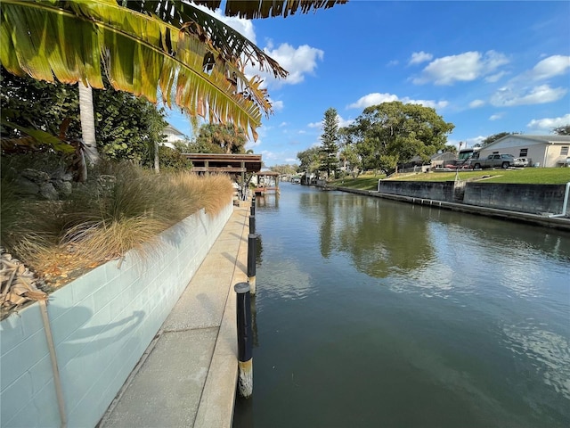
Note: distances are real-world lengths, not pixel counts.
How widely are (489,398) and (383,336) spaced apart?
1549mm

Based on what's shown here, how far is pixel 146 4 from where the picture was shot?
3418mm

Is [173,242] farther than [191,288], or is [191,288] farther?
[191,288]

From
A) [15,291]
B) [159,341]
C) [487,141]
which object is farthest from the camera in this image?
[487,141]

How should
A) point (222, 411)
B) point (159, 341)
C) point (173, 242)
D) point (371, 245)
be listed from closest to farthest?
point (222, 411) → point (159, 341) → point (173, 242) → point (371, 245)

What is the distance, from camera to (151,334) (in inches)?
129

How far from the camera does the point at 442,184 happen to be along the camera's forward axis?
22.3 m

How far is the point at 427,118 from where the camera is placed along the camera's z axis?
34156 mm

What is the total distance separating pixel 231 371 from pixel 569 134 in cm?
6890

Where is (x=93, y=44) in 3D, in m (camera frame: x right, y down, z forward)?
(-1.47, -1.30, 2.03)

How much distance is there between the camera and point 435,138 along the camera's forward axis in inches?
1318

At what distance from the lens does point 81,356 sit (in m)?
2.00

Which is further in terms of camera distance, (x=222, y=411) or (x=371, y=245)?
(x=371, y=245)

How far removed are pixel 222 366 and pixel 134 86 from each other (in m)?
2.84

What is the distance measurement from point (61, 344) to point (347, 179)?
54622mm

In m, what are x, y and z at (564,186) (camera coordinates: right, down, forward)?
(13.36, -1.30, 12.70)

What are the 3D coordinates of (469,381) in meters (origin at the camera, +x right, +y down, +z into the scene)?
(2.57, 2.33, 3.70)

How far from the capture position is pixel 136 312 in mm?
2850

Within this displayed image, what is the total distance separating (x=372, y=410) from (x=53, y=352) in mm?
3329

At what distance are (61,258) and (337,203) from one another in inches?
969

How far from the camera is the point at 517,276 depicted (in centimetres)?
733

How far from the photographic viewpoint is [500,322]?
5105 millimetres

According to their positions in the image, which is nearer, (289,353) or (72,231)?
(72,231)
